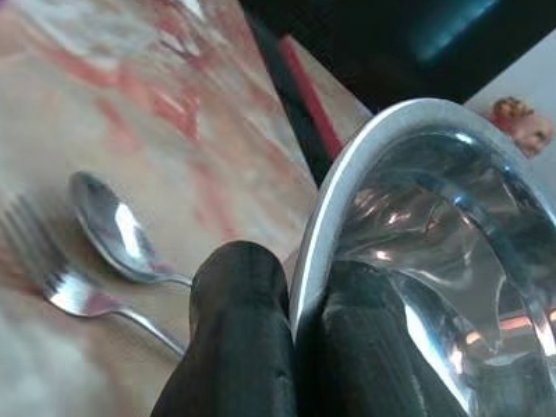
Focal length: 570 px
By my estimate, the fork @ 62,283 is 20.8 centimetres from the camera.
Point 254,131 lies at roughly 50.3 centimetres from the camera.
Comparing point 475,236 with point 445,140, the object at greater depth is point 475,236.
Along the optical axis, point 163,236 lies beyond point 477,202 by 12.1 centimetres.
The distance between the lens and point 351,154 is 10.2 centimetres.
